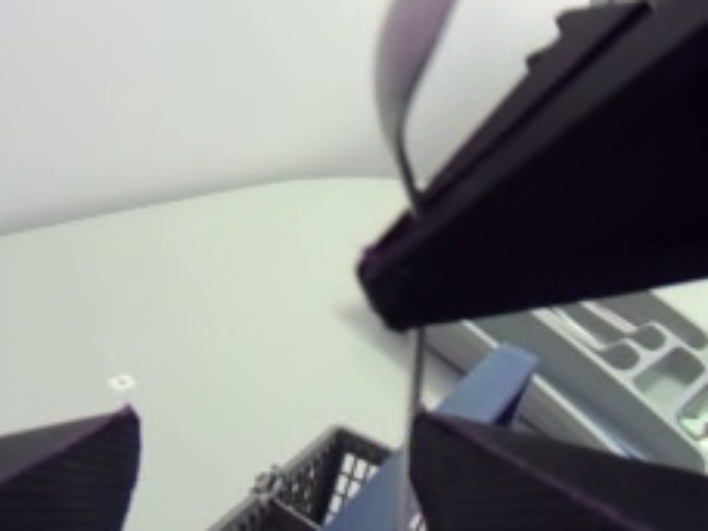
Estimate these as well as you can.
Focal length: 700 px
camera range to the spot at <156, 442> = 47 centimeters
camera range to the spot at <588, 35> = 12 centimeters
camera range to the spot at <364, 324> = 66 centimeters
